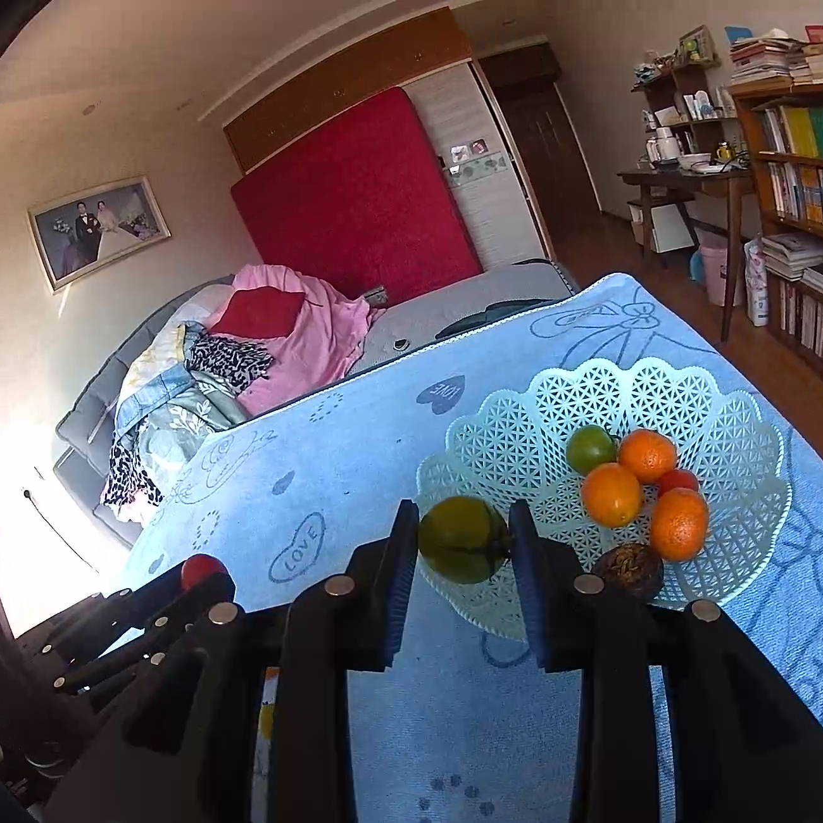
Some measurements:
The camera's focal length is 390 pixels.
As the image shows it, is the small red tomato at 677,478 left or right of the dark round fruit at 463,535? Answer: right
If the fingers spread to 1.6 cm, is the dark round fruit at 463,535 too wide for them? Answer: yes
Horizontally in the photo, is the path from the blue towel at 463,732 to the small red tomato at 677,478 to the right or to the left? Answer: right
